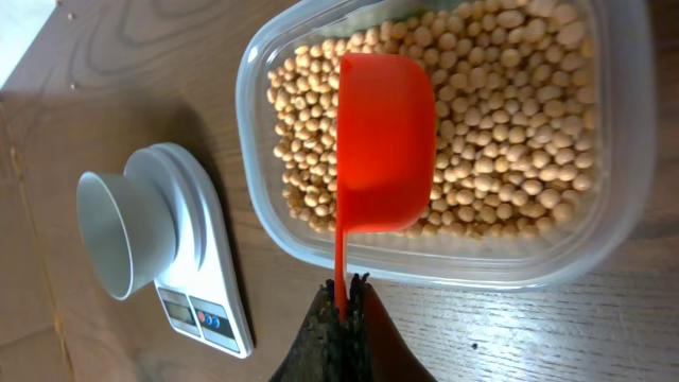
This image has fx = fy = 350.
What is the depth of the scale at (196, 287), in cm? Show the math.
Physical size ≈ 22.2 cm
Edges: (160, 144), (215, 348)
Apparent size = √((215 − 160)² + (348 − 144)²) = 211 px
Depth = focal length × physical size ÷ apparent size = 350 × 22.2 ÷ 211 = 36.8 cm
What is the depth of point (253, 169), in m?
0.180
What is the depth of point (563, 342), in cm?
17.1
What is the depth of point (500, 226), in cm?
13.2
